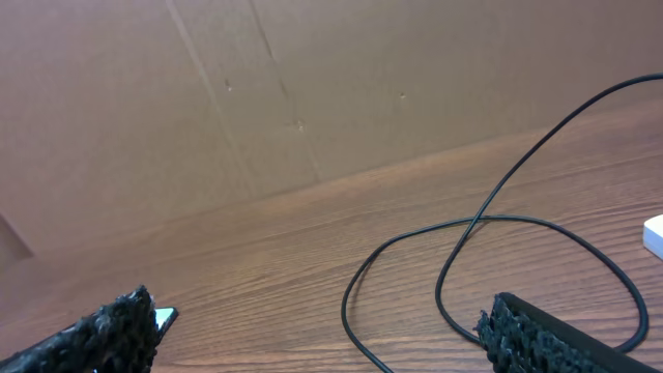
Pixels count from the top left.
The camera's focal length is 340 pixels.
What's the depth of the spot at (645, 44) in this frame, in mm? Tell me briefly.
The distance from the camera to the spot at (645, 44) is 490 mm.

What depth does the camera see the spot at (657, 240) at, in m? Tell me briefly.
The z-distance from the camera to the spot at (657, 240) is 0.276 m.

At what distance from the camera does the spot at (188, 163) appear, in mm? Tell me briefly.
From the lens, the spot at (188, 163) is about 696 mm away.

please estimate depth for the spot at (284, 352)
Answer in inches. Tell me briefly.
In this image, the depth of the spot at (284, 352) is roughly 12.9 in.

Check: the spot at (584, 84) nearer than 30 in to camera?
Yes.

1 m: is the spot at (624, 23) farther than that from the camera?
No.

